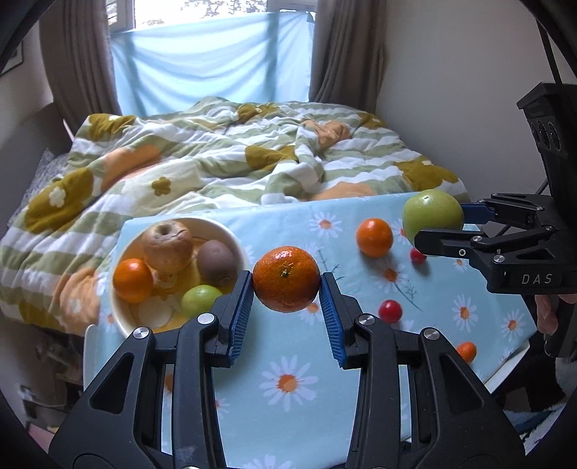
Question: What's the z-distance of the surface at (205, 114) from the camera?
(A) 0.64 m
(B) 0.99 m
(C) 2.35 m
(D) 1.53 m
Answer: (B) 0.99 m

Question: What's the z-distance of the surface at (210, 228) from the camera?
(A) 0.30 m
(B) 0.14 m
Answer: (A) 0.30 m

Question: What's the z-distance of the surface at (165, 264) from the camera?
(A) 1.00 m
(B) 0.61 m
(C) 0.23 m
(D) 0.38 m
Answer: (C) 0.23 m

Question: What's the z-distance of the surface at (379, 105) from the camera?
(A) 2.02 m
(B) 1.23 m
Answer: (B) 1.23 m

